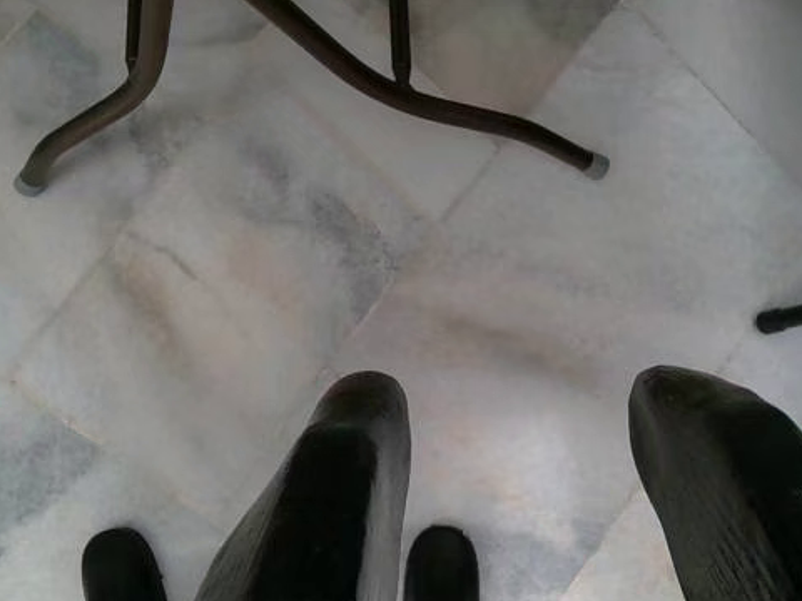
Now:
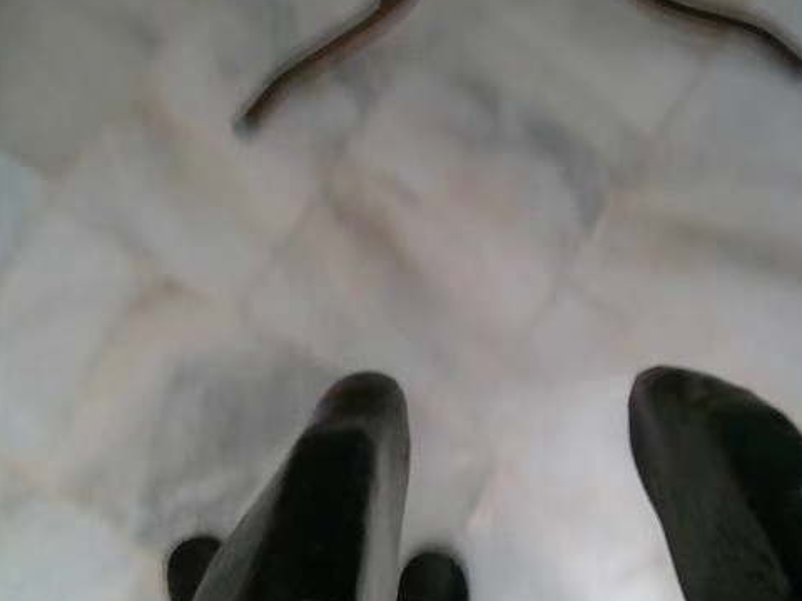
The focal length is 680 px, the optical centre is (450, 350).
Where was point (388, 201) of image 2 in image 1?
[166, 273]
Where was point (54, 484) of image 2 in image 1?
out of view
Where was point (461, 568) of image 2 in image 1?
out of view
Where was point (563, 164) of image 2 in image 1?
[343, 245]
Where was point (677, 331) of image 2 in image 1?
[434, 421]
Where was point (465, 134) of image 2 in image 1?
[250, 207]
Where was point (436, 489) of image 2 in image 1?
[183, 571]
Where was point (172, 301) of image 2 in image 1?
out of view
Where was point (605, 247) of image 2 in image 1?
[373, 333]
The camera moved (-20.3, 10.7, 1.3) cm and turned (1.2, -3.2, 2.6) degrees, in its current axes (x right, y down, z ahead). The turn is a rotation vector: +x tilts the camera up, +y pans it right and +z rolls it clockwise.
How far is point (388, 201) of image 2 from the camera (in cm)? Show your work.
Same point in image 1: (166, 273)
Lens distortion: small
With the camera's turn undone = (166, 273) rotated by (-1.2, 3.2, -2.6) degrees = (207, 301)
Shift in x = 207 - 388 = -181 px
Pixels from centre = 207 - 450 = -243 px
Depth = (focal length * move right - pixels from centre * move ahead) / shift = (680 * (-20.3) - (-243) * 1.3) / (-181) = (-13804 - (-315.9)) / (-181) = -13488.1 / (-181) = 74.5 cm
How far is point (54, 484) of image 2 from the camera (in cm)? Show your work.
Same point in image 1: out of view, so can't triangulate
Depth ≈ 69.6 cm
